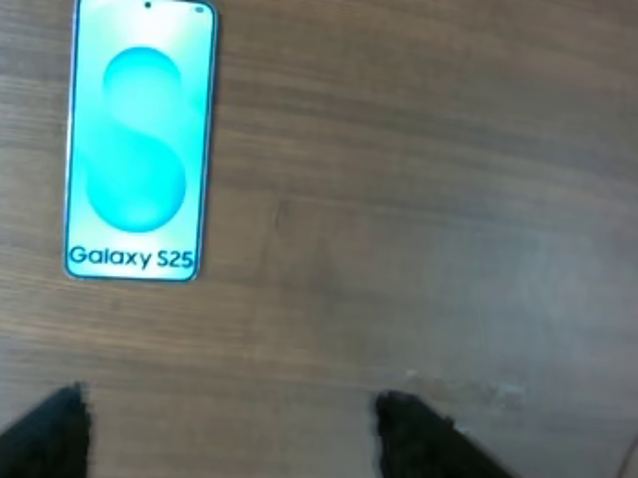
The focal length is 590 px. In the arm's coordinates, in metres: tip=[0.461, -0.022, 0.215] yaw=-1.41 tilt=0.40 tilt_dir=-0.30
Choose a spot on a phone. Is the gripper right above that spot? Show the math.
Phone: pixel (144, 35)
Where the gripper would land: (166, 233)
Error right in the image ≈ -0.011 m
Error up in the image ≈ 0.100 m
Image right, in the arm's axes = (cos(yaw), sin(yaw)) = (cos(-1.41), sin(-1.41)) = (0.160, -0.987)
Image up, in the arm's axes = (-sin(yaw), cos(yaw)) = (0.987, 0.160)
Move = error right × image right + error up × image up = -0.011 × (0.160, -0.987) + 0.100 × (0.987, 0.160) = (0.097, 0.027) m
Goal = tip + move = (0.461, -0.022) + (0.097, 0.027) = (0.558, 0.005) m
Distance to move = √(0.097² + 0.027²) = 0.101 m
Lined up (within 0.02 m)? 0.101 ≥ 0.02, so no
